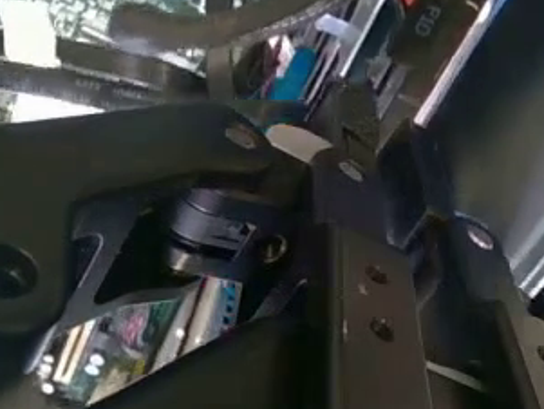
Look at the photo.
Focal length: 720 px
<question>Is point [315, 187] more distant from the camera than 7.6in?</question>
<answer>no</answer>
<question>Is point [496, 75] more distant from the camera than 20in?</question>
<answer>no</answer>
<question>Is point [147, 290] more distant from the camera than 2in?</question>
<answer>yes</answer>
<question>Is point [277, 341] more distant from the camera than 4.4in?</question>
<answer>no</answer>
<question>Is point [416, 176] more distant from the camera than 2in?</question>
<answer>yes</answer>
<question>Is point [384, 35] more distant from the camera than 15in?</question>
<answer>no</answer>
